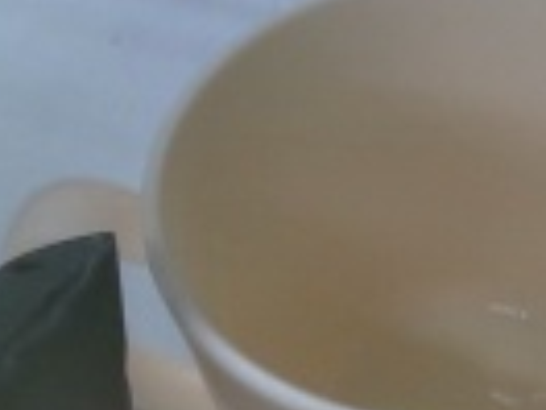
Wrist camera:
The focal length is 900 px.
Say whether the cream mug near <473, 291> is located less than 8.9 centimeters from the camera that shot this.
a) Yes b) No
b
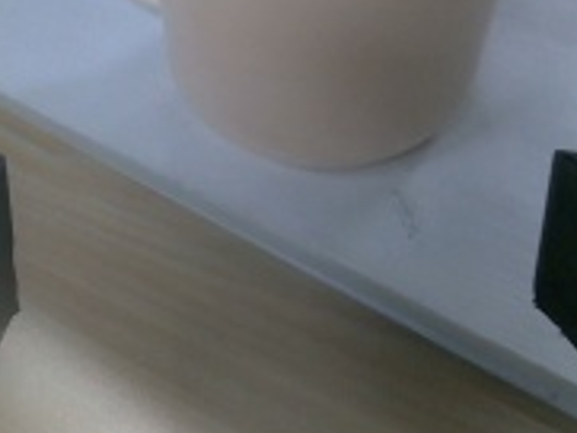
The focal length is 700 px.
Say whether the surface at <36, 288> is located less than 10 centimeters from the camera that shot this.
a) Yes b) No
b
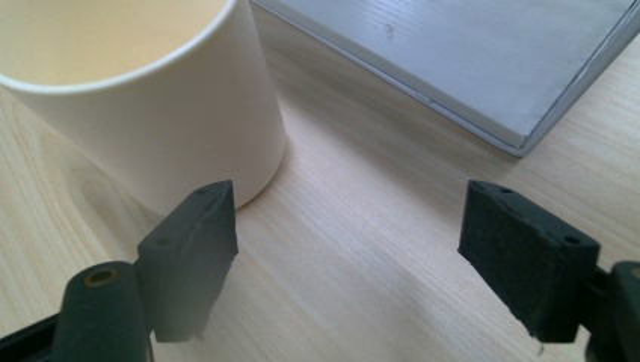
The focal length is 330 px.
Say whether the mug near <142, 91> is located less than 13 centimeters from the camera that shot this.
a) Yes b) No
a
